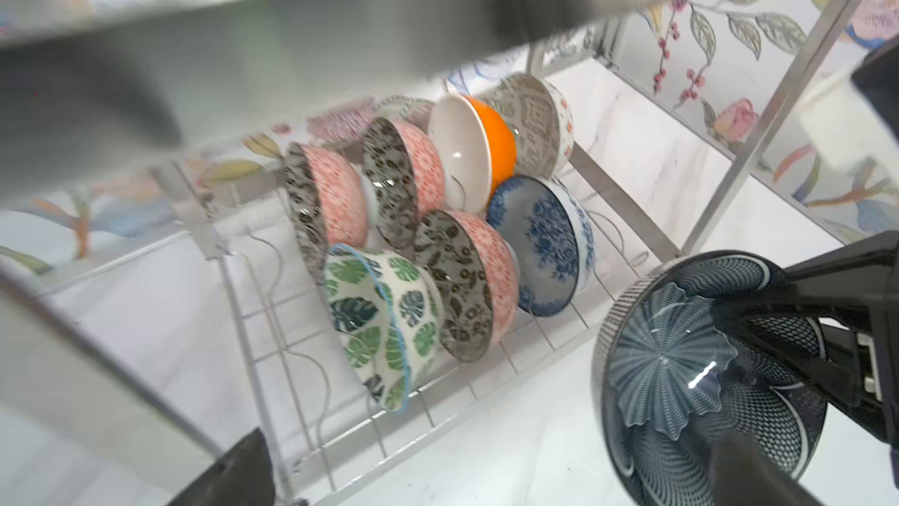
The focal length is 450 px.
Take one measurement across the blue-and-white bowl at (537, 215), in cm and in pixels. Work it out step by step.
True size ≈ 11.0 cm
Edges: (521, 175), (569, 303)
Size in the image = √((569 - 521)² + (303 - 175)²) = 137 px
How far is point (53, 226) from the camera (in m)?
0.430
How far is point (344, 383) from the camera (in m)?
0.386
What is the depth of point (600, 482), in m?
0.360
